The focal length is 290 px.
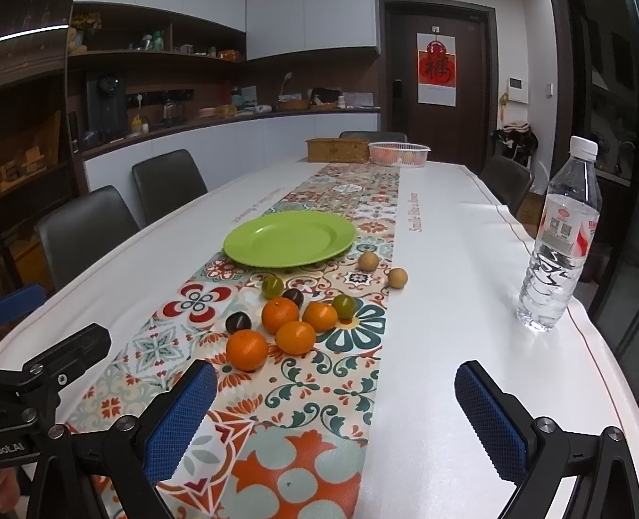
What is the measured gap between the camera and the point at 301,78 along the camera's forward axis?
2111mm

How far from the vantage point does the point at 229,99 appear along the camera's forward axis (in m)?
2.27

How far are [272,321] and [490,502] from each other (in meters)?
0.26

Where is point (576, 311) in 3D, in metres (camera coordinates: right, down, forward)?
(0.354, 0.066, 0.279)

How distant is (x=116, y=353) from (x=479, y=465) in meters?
0.39

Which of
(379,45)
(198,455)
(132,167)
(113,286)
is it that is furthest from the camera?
(379,45)

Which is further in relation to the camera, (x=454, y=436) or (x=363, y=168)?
(x=363, y=168)

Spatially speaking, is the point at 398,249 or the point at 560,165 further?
the point at 560,165

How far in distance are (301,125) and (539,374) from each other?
2.20 metres

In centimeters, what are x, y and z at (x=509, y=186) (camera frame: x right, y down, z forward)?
(53.5, -21.6, 68.5)

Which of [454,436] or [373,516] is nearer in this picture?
[373,516]

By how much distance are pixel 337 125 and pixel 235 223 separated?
169.6cm

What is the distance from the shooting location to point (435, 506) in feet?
0.43

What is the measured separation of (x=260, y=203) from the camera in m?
0.72

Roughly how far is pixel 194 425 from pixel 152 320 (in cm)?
29.9

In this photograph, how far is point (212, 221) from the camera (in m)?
0.63

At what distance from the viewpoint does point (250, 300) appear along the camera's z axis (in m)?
0.36

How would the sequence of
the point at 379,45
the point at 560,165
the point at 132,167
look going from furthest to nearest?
1. the point at 379,45
2. the point at 560,165
3. the point at 132,167

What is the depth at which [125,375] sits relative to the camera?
0.802 feet

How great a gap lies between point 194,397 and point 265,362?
0.611ft

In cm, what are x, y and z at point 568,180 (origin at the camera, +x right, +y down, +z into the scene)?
(24.1, -8.3, 19.8)

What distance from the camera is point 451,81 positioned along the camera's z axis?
1958 millimetres

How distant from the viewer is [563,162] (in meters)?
1.32
